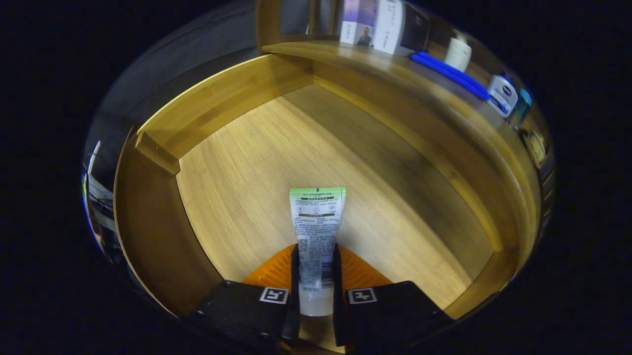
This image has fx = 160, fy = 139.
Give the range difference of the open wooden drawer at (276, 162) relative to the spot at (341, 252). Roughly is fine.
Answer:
About 6 cm
